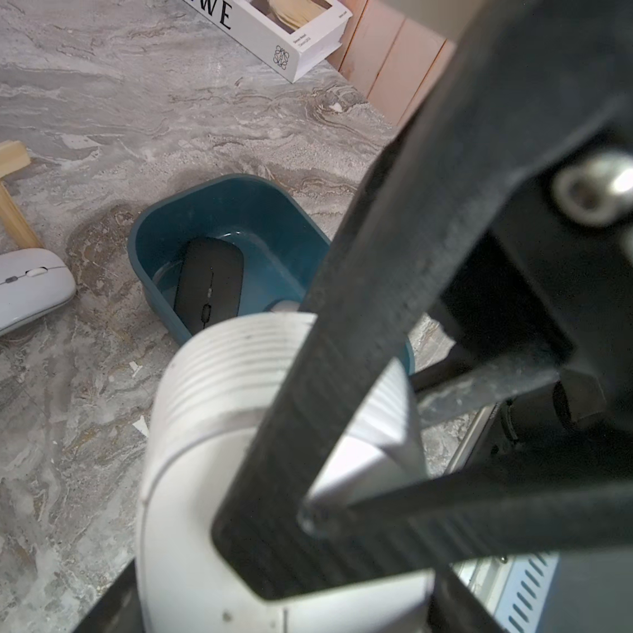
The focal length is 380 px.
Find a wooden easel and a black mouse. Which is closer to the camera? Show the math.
Wooden easel: pixel (9, 159), depth ≈ 25.7 cm
Black mouse: pixel (213, 263), depth ≈ 34.9 cm
Comparison: 25.7 < 34.9
Closer: wooden easel
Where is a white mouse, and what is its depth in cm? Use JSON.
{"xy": [5, 291], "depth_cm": 28.1}
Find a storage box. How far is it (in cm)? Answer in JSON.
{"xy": [288, 43], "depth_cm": 49.5}
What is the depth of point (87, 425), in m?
0.285
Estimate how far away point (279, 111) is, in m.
0.496
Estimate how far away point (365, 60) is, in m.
0.580
